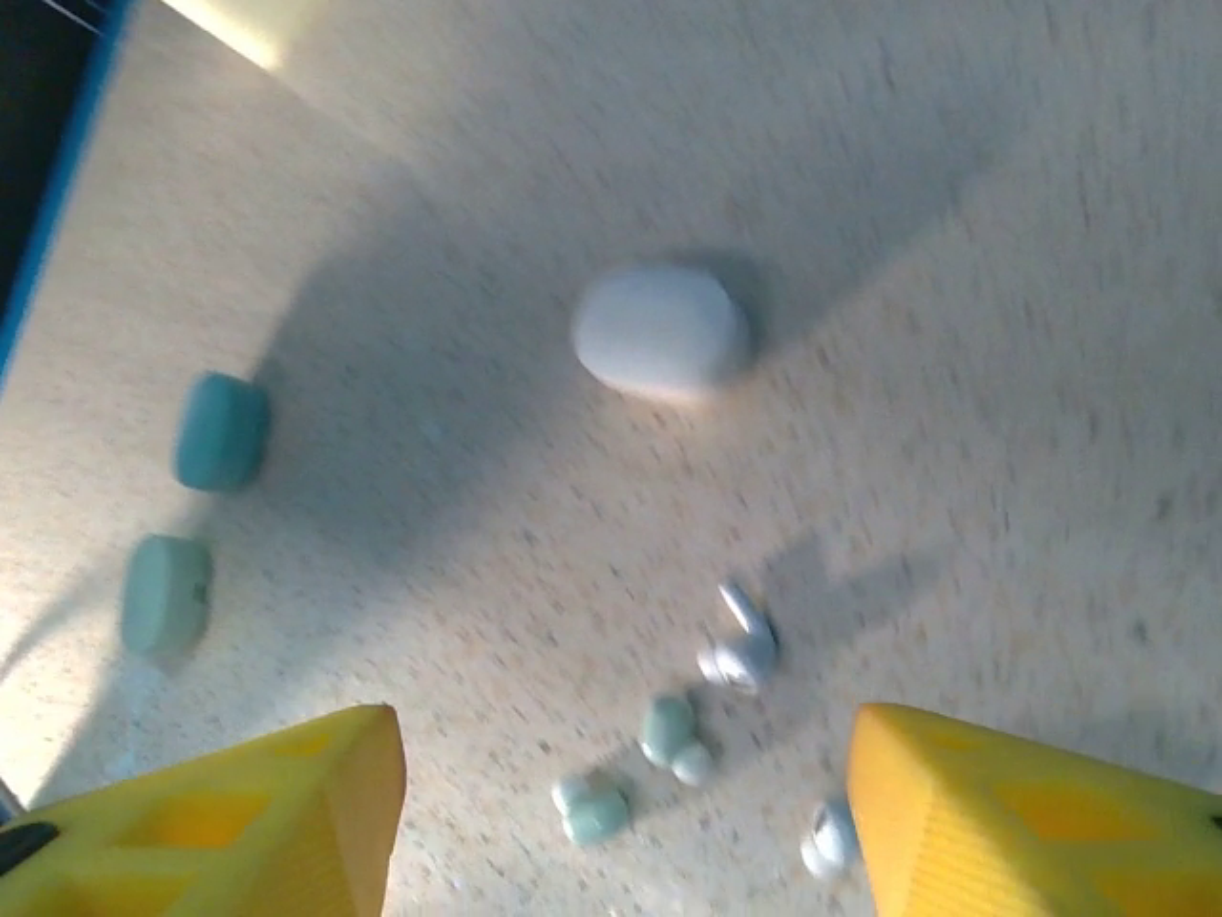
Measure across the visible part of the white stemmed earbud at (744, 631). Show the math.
Physical size: about 2.5 cm
Edge pixels: (730, 684), (753, 603)
Size in the image = sqrt((753 - 730)^2 + (684 - 603)^2) = 84 px
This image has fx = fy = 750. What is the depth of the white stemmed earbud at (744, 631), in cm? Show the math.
Depth = focal length * physical size / size in the image = 750 * 2.5 / 84 = 22.3 cm
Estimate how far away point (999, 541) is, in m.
0.20
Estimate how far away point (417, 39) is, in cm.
37.9
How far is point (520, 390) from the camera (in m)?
0.30
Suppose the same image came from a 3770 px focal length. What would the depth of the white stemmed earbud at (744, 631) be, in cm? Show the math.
Depth = focal length * physical size / size in the image = 3770 * 2.5 / 84 = 112.2 cm
